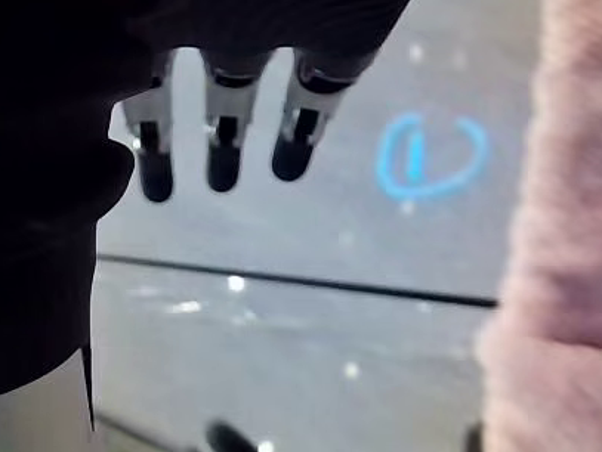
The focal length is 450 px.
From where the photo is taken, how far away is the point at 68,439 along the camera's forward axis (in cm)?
7.4

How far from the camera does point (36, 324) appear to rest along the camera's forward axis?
0.06 meters

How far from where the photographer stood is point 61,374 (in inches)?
2.63

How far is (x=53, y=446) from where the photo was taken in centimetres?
7.1

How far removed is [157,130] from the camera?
0.431ft

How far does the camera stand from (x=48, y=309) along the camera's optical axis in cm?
5.8

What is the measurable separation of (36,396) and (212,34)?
6.5 cm

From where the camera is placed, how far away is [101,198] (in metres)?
0.06

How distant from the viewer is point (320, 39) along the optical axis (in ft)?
0.26

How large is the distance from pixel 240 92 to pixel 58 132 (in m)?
0.08

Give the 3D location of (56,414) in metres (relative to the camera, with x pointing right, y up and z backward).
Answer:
(-0.042, -0.032, -0.069)

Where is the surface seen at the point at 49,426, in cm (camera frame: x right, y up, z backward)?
(-4.3, -3.4, -6.9)

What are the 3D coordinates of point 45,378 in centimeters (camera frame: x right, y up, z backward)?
(-4.1, -2.4, -6.4)

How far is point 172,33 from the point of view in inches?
2.48
